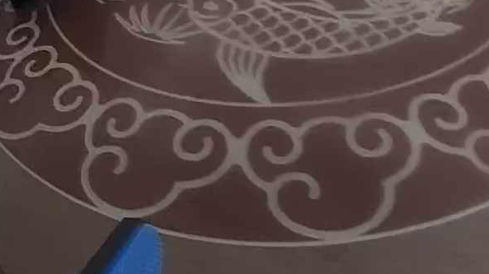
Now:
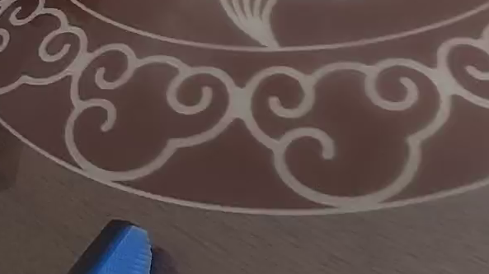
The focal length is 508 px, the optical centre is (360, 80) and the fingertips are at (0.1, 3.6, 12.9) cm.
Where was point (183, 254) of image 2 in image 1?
out of view
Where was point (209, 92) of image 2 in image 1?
[210, 142]
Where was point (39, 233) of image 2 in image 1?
[57, 263]
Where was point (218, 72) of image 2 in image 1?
[217, 124]
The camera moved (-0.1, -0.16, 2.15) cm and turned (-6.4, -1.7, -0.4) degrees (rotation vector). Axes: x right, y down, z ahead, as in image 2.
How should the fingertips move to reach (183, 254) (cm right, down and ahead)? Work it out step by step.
Same point in image 1: out of view, so can't triangulate
Depth: about 11.3 cm
Right of the camera: about -4.3 cm
Down from the camera: about 4.2 cm
Offset = (right, down, depth) - fingertips = (-4.3, 4.2, 11.3) - (0.1, 3.6, 12.9) = (-4.4, 0.6, -1.6) cm
Would the fingertips close on that exact spot? maybe
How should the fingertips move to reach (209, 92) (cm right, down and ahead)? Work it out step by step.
Same point in image 1: (210, 142)
Lens distortion: small
Without the rotation = (210, 142) rotated by (6.4, 1.7, 0.4) degrees = (227, 84)
Shift in x = 227 - 209 = 18 px
Pixels from centre = 227 - 360 = -133 px
Depth = (focal length * move right - pixels from centre * move ahead) / shift = (508 * (-0.1) - (-133) * 2.15) / 18 = (-50.8 - (-285.95)) / 18 = 235.15 / 18 = 13.1 cm
Right of the camera = (x - centre x) * depth / focal length = (209 - 360) * 13.1 / 508 = -3.9 cm
Down from the camera = (y - centre y) * depth / focal length = (92 - 80) * 13.1 / 508 = 0.3 cm
Offset = (right, down, depth) - fingertips = (-3.9, 0.3, 13.1) - (0.1, 3.6, 12.9) = (-4.0, -3.3, 0.2) cm
Would the fingertips close on that exact spot? no
